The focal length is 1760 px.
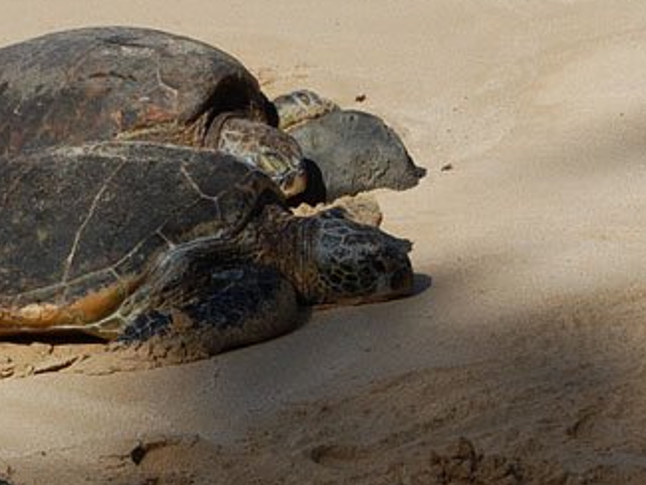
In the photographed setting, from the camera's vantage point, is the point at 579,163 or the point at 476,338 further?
the point at 579,163

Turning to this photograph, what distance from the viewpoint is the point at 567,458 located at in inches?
129

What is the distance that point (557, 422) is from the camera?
3.41 metres

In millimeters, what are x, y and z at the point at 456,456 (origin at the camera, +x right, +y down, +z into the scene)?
(239, 386, 3254)

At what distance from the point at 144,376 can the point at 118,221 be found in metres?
0.47

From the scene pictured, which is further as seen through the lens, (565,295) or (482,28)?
(482,28)

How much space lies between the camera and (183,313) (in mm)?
4131

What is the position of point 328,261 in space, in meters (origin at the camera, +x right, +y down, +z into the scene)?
(0.01, 0.04, 4.22)

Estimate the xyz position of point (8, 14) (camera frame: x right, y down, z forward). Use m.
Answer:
(-1.18, -0.86, 6.53)

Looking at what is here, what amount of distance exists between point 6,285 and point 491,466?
1.48 metres

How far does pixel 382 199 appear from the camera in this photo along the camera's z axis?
494 centimetres

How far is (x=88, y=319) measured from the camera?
4.28 metres

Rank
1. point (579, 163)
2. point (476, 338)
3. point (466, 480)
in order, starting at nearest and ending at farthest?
point (466, 480)
point (476, 338)
point (579, 163)

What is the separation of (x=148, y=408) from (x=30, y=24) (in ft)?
9.71

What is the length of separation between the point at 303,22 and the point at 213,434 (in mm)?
2968

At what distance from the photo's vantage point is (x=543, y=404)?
3.50 m

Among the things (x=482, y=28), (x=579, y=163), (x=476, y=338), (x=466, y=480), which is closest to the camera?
(x=466, y=480)

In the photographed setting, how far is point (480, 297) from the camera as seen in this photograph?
413 centimetres

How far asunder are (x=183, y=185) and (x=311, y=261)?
406mm

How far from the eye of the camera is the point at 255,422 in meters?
3.65

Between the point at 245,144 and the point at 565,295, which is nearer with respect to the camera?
the point at 565,295

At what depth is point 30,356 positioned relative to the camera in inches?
169

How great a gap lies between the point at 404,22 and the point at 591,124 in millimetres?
1238
